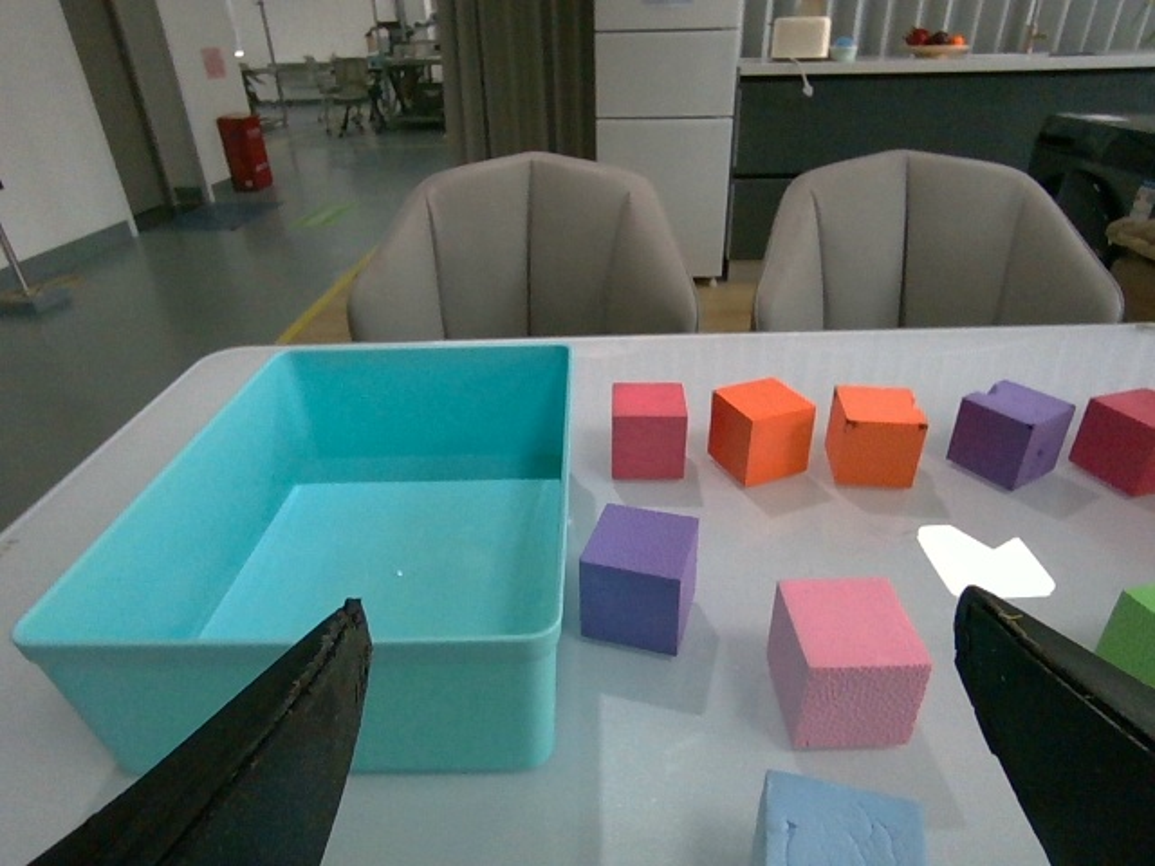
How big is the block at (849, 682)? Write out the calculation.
Actual size ≈ 8.4 cm
Endpoints: (849, 580), (849, 747)
Size in the image = 747 - 580 = 167 px
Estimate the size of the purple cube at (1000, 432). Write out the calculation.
Actual size ≈ 8.1 cm
Endpoints: (958, 417), (1058, 453)
Size in the image = sqrt((1058 - 958)^2 + (453 - 417)^2) = 106 px
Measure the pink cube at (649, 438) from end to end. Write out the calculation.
Actual size ≈ 7.8 cm
Endpoints: (649, 383), (649, 479)
Size in the image = 479 - 383 = 96 px
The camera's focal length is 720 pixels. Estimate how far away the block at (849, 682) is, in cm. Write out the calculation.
Depth = focal length * actual size / size in the image = 720 * 8.4 / 167 = 36.2 cm
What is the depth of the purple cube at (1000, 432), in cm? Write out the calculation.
Depth = focal length * actual size / size in the image = 720 * 8.1 / 106 = 55.0 cm
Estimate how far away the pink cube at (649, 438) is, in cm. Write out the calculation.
Depth = focal length * actual size / size in the image = 720 * 7.8 / 96 = 58.5 cm
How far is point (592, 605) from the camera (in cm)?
42.0
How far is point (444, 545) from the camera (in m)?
0.52
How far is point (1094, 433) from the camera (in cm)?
56.5
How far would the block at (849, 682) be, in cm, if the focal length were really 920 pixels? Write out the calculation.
Depth = focal length * actual size / size in the image = 920 * 8.4 / 167 = 46.3 cm
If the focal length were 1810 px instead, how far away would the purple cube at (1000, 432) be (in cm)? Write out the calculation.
Depth = focal length * actual size / size in the image = 1810 * 8.1 / 106 = 138.3 cm
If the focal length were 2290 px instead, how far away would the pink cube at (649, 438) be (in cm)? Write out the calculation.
Depth = focal length * actual size / size in the image = 2290 * 7.8 / 96 = 186.1 cm
